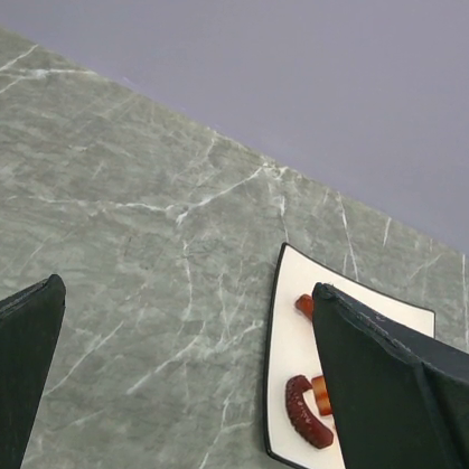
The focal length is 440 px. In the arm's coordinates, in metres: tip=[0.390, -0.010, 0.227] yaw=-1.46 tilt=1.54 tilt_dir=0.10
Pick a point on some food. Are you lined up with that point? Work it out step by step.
Food: pixel (306, 422)
Where the gripper would land, going straight down: (57, 430)
Gap right in the image ≈ 0.193 m
Gap up in the image ≈ 0.025 m
Image right, in the arm's axes = (cos(yaw), sin(yaw)) = (cos(-1.46), sin(-1.46)) = (0.111, -0.994)
Image up, in the arm's axes = (-sin(yaw), cos(yaw)) = (0.994, 0.111)
Move = gap right * image right + gap up * image up = 0.193 * (0.111, -0.994) + 0.025 * (0.994, 0.111) = (0.046, -0.189) m
Goal = tip + move = (0.390, -0.010) + (0.046, -0.189) = (0.436, -0.199) m
Distance to move = sqrt(0.046^2 + (-0.189)^2) = 0.195 m
Lined up (within 0.02 m)? 0.195 >= 0.02, so no
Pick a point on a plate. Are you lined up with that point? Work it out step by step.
Plate: pixel (290, 352)
Where the gripper would land, going straight down: (57, 430)
Gap right in the image ≈ 0.191 m
Gap up in the image ≈ 0.089 m
Image right, in the arm's axes = (cos(yaw), sin(yaw)) = (cos(-1.46), sin(-1.46)) = (0.111, -0.994)
Image up, in the arm's axes = (-sin(yaw), cos(yaw)) = (0.994, 0.111)
Move = gap right * image right + gap up * image up = 0.191 * (0.111, -0.994) + 0.089 * (0.994, 0.111) = (0.110, -0.180) m
Goal = tip + move = (0.390, -0.010) + (0.110, -0.180) = (0.500, -0.190) m
Distance to move = sqrt(0.110^2 + (-0.180)^2) = 0.211 m
Lined up (within 0.02 m)? 0.211 >= 0.02, so no
